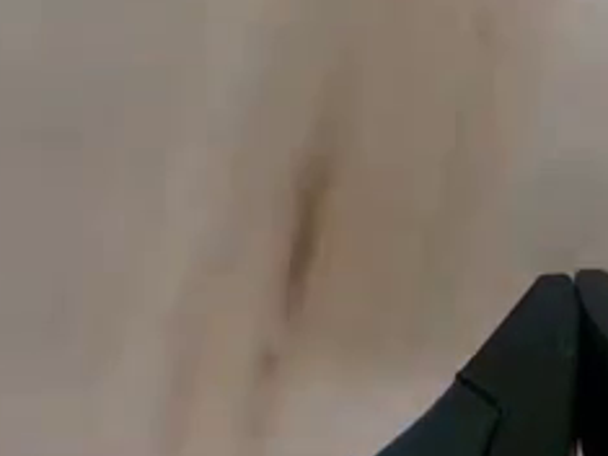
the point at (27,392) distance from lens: 0.129 m
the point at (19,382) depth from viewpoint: 0.129 m
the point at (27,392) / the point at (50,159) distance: 0.033 m
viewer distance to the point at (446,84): 0.111 m
